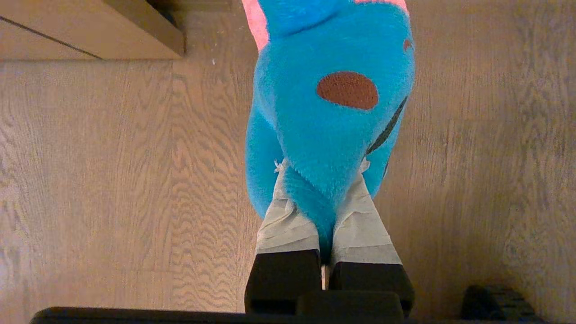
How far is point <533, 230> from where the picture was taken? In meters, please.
0.558 meters
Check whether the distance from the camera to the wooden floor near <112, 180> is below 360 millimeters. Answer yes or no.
No
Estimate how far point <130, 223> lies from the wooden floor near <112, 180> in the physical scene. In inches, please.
3.7 inches
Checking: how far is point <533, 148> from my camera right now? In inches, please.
21.4 inches
